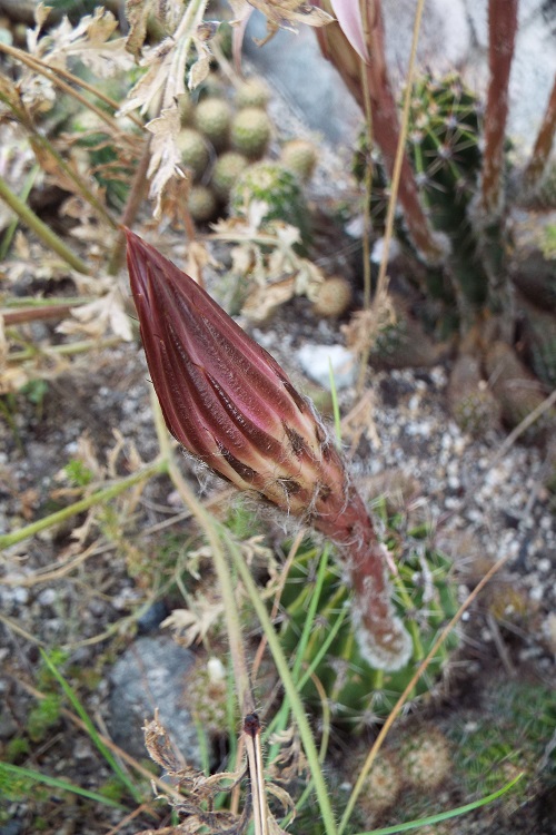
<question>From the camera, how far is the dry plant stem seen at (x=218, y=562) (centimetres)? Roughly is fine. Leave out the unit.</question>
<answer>38</answer>
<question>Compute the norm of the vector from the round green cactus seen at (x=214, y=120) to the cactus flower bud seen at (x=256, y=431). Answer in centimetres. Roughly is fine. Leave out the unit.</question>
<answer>40</answer>
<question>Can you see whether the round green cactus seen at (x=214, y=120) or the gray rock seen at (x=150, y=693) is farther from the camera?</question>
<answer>round green cactus</answer>
